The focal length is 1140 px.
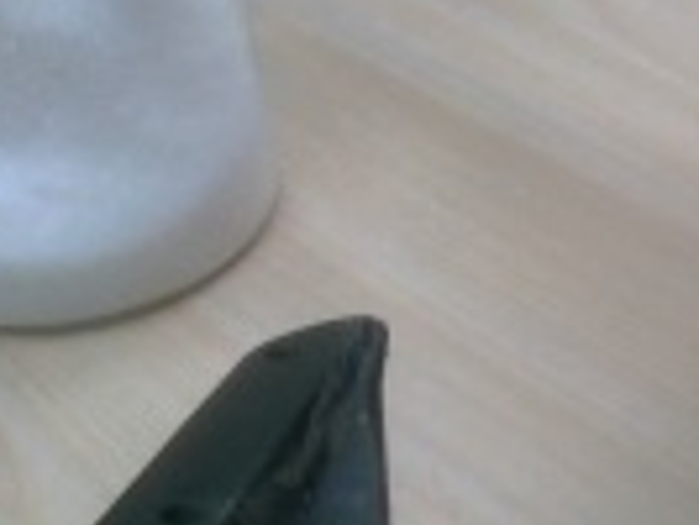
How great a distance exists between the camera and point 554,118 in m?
0.26

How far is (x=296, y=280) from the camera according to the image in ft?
0.76

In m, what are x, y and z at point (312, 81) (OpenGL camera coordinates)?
(-0.007, 0.043, -0.283)

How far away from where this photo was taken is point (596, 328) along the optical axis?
0.21 meters

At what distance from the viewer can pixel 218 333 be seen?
8.83 inches

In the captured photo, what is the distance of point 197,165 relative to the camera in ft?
0.72

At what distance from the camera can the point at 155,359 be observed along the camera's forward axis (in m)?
0.22

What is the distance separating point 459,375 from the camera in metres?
0.21

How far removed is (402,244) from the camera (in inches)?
9.33

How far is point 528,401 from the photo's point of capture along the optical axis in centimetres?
20.3

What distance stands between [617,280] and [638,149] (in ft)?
0.14

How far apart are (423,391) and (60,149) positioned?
7.2 centimetres

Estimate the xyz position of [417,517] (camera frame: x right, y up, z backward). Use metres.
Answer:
(0.012, -0.042, -0.188)

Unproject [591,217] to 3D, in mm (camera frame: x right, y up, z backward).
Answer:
(51, 10, -236)

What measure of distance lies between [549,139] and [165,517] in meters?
0.20
